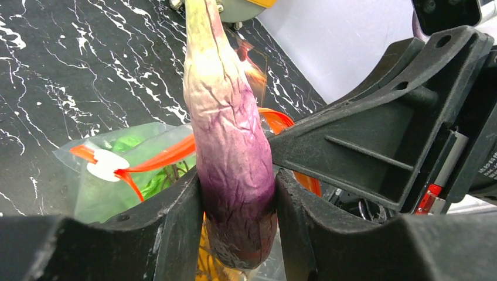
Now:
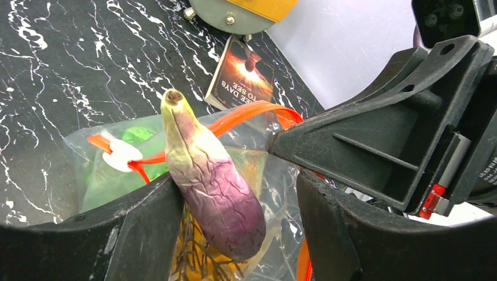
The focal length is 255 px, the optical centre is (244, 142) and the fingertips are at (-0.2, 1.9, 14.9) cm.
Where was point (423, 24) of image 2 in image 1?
[421, 10]
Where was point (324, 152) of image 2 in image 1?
[316, 155]
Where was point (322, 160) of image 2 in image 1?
[314, 163]
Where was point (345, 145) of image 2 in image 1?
[337, 147]
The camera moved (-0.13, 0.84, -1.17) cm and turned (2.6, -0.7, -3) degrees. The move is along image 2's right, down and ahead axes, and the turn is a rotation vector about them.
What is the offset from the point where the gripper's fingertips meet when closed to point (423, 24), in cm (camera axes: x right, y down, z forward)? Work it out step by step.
In image 1: (421, 10)
Lens distortion: small
Without the rotation = (421, 10) rotated by (-2.6, 0.7, 3) degrees = (428, 33)
Shift in y = 33 - 24 = 9 px, too small to triangulate
Depth ~ 18.2 cm
Right of the camera ~ 13.1 cm
Down from the camera ~ -8.6 cm
Offset = (right, down, depth) - fingertips = (13.1, -8.6, 18.2) - (-0.2, 1.9, 14.9) = (13.3, -10.5, 3.3) cm
Would the fingertips close on that exact spot? no
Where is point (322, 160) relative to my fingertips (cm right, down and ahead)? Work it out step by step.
In image 1: (314, 163)
Lens distortion: small
Without the rotation = (314, 163) rotated by (-2.6, 0.7, 3) degrees = (316, 179)
Shift in y = 179 - 160 = 19 px
Pixels from centre = 179 - 142 = 37 px
Depth = (focal length * move down - pixels from centre * move ahead) / shift = (255 * 0.84 - 37 * (-1.17)) / 19 = (214.2 - (-43.29)) / 19 = 257.49 / 19 = 13.6 cm
Right of the camera = (x - centre x) * depth / focal length = (322 - 244) * 13.6 / 255 = 4.2 cm
Down from the camera = (y - centre y) * depth / focal length = (160 - 142) * 13.6 / 255 = 1.0 cm
Offset = (right, down, depth) - fingertips = (4.2, 1.0, 13.6) - (-0.2, 1.9, 14.9) = (4.4, -0.9, -1.3) cm
Would the fingertips close on that exact spot? maybe
